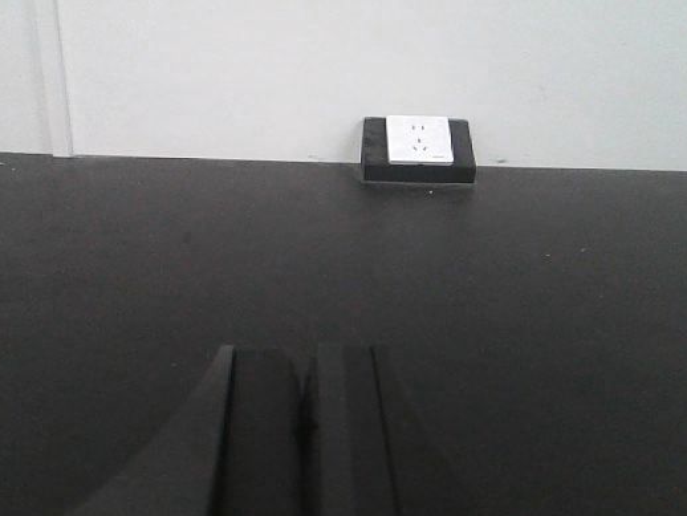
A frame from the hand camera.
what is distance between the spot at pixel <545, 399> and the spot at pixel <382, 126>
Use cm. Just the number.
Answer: 51.2
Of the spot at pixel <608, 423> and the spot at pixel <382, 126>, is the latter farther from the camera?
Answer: Yes
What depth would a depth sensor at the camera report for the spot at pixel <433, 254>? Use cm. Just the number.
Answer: 64.0
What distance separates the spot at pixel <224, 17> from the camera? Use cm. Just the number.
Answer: 83.2
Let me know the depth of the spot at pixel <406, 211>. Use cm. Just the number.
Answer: 74.4
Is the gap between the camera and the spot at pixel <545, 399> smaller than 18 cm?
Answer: No
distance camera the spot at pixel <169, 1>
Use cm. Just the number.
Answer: 82.2
